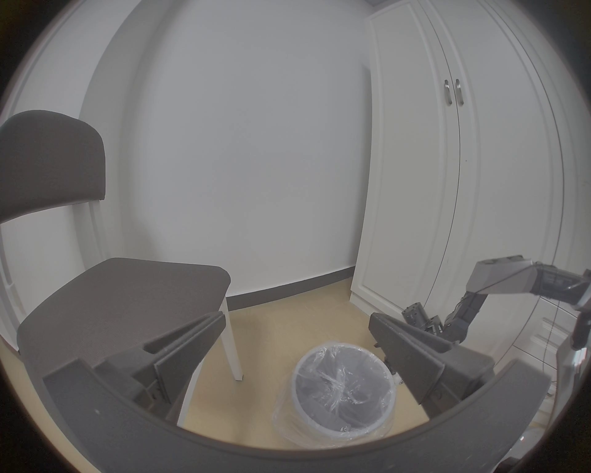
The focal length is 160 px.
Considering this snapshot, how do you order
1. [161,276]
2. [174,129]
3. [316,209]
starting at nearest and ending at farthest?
[161,276] < [174,129] < [316,209]

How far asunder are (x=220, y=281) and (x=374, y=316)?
0.273 m

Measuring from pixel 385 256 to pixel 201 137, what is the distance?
2.998ft

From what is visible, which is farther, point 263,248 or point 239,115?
point 263,248

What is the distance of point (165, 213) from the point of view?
506mm

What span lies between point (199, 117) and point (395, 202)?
33.87 inches

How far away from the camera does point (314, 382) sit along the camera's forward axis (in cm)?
28.3

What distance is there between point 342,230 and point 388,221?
0.366 m

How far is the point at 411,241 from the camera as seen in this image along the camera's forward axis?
546 millimetres

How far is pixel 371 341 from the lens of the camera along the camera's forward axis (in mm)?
599

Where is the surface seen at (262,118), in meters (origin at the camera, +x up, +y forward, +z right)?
(0.510, 0.575, -0.147)

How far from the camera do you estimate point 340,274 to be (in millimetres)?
1094

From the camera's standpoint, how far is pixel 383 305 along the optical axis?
2.192 ft

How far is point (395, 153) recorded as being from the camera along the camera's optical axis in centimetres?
55.6

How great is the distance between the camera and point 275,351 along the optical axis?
0.555 metres

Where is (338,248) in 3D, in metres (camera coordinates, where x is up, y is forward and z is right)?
(-0.071, 1.008, 0.272)

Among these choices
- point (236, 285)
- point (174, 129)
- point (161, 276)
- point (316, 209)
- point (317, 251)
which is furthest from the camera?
point (317, 251)

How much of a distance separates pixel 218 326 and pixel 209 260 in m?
0.651

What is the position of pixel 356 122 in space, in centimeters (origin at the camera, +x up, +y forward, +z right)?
(70.3, 80.2, 36.6)

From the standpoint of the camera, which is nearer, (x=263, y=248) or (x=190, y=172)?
(x=190, y=172)

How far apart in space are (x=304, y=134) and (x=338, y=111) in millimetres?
286

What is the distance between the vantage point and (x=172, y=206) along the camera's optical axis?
51.3 centimetres

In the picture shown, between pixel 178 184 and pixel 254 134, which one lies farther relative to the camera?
pixel 254 134
